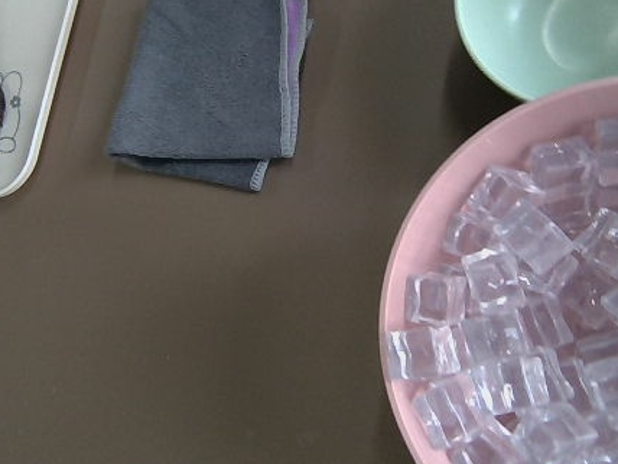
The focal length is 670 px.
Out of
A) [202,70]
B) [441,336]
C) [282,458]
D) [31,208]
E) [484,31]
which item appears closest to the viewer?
[441,336]

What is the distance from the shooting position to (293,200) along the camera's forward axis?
1.331 feet

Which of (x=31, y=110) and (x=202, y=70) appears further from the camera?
(x=31, y=110)

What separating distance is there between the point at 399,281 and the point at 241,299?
0.481ft

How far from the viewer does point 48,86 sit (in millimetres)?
472

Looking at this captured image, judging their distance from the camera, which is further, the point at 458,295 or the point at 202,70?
the point at 202,70

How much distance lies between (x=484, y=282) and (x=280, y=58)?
0.192 metres

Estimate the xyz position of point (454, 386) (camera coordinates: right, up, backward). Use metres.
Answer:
(0.063, -0.067, -0.292)

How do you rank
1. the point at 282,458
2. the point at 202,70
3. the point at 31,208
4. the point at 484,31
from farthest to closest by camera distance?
the point at 31,208
the point at 202,70
the point at 282,458
the point at 484,31

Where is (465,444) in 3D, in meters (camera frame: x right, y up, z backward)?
(0.066, -0.089, -0.284)

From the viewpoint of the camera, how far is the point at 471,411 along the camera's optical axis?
11.49 inches

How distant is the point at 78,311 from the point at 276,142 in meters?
0.176

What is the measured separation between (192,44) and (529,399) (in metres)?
0.294

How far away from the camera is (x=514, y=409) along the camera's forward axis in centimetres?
29.8

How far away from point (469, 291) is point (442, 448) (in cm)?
7.2

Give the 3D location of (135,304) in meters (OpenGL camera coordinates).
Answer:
(-0.112, -0.046, -0.434)

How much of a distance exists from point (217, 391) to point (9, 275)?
18.0 centimetres

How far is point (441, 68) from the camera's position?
0.385 meters

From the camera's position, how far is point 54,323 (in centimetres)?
45.3

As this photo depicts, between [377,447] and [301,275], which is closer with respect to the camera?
[377,447]

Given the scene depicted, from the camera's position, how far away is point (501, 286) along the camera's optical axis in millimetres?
311

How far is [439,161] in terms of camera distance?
0.377 m

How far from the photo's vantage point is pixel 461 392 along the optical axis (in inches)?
11.54
